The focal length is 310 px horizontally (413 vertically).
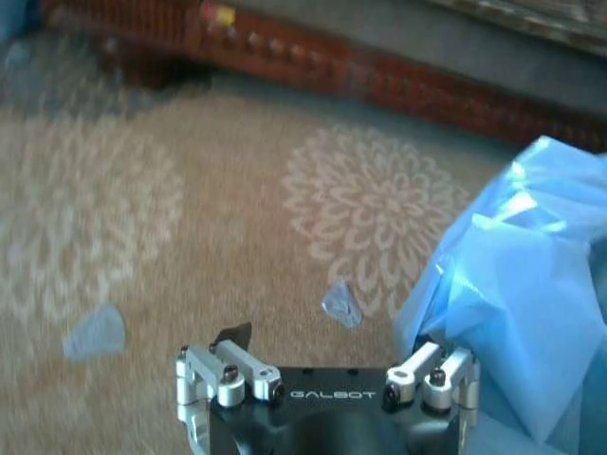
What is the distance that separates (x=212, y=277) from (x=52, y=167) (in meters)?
0.29

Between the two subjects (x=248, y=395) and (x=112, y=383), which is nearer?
(x=248, y=395)

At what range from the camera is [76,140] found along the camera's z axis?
51.0 centimetres

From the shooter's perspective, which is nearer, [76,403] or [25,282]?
[76,403]

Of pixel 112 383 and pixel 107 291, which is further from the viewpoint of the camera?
pixel 107 291

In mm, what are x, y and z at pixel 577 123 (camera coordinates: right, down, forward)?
(632, -188, 720)

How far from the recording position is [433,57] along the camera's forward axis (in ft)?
2.06

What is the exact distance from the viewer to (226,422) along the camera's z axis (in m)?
0.12

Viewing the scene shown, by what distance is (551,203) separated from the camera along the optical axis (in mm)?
181

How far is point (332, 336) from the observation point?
41.7cm

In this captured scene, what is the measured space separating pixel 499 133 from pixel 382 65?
318 millimetres

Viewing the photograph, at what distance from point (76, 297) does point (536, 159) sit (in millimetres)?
470

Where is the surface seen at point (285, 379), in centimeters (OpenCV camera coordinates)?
(-1.0, 5.0, 13.6)

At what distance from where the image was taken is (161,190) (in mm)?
494

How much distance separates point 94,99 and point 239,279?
0.42m

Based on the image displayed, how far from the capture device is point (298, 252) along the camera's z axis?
48.7cm

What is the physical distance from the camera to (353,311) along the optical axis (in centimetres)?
44.8

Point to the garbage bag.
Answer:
[516, 285]
